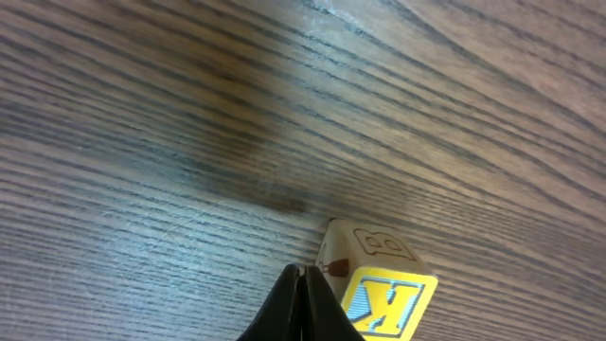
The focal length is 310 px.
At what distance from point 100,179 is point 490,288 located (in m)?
0.170

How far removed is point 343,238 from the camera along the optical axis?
0.346 feet

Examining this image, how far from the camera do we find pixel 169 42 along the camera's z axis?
0.090 m

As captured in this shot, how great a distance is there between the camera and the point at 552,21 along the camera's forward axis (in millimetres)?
107

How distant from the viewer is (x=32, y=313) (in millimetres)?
112

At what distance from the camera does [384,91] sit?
0.346 ft

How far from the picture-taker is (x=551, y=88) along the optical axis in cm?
11.5

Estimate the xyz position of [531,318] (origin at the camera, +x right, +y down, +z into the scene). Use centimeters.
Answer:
(11.9, 7.7, 15.6)

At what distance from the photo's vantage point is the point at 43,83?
0.088 metres

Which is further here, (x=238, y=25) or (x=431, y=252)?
(x=431, y=252)

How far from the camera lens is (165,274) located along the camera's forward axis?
115 mm

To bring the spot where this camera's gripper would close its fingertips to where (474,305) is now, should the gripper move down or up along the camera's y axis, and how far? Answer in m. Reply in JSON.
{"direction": "down", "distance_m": 0.031}

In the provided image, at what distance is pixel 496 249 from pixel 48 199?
0.177m

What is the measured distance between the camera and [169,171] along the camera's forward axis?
0.103 m

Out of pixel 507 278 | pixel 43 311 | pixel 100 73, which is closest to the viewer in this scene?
pixel 100 73

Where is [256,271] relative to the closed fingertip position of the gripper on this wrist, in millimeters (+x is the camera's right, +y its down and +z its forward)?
(-17, 5, 26)

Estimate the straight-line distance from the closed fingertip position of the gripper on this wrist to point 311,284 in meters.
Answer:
0.019

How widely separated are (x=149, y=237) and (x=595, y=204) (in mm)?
190

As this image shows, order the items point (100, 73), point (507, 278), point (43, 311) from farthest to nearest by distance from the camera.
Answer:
point (507, 278)
point (43, 311)
point (100, 73)

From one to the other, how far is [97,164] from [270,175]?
0.184ft

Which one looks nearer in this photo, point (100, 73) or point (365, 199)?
point (100, 73)

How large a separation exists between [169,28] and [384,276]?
0.318 feet

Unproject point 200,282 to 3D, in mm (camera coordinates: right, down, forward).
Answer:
(-39, 44, 119)

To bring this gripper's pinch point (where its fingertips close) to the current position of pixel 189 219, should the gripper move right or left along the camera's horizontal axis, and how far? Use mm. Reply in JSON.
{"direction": "left", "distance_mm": 39}

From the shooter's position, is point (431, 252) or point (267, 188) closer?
point (267, 188)

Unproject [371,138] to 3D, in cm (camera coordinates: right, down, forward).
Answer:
(2.6, -1.1, 11.0)

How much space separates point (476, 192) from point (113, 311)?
0.496 ft
